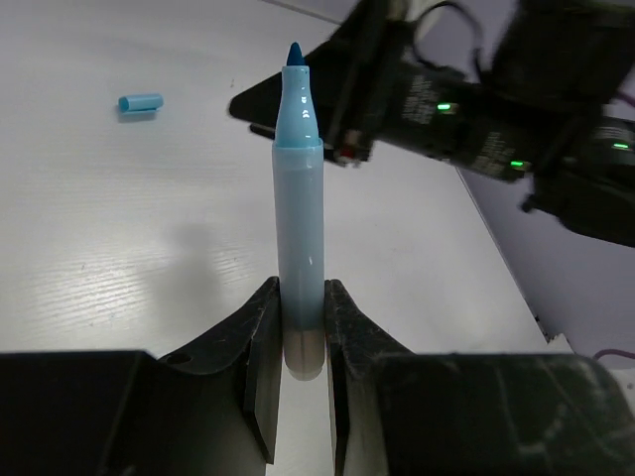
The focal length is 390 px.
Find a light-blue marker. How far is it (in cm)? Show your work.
Position in the image: (299, 151)
Edges: (275, 211), (322, 211)
Apparent span = 322 - 275 = 47 px
Real span ≈ 1.3 cm
Distance from the camera = focal length * real span / apparent span = 390 * 1.3 / 47 = 10.8 cm
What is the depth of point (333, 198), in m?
0.52
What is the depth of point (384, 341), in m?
0.09
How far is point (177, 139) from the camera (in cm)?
41.9
